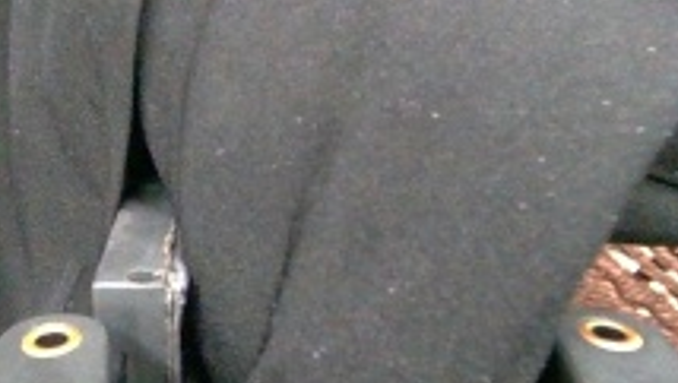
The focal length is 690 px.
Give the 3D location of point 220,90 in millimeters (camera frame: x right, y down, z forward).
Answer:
(-13, -11, 72)

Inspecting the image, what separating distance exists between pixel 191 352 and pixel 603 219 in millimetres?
47

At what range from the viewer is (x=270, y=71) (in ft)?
0.229

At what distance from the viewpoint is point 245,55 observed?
71 mm

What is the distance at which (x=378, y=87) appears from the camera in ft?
0.212

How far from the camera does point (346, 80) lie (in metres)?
0.066

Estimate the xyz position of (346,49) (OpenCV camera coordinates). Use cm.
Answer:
(0.1, -1.4, 6.6)

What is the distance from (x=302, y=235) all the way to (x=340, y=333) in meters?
0.010

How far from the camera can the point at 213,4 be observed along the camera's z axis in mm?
73

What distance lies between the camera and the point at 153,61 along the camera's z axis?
0.079 meters

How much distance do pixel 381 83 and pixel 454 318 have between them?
0.022m

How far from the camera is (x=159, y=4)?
77 mm

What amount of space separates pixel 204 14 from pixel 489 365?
46 millimetres

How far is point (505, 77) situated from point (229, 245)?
3.3 cm

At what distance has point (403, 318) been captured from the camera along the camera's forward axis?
0.062m

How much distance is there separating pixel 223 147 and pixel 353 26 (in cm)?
1.9

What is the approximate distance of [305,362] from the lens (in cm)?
6.5

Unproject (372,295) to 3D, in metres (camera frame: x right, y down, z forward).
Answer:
(0.003, 0.009, 0.064)
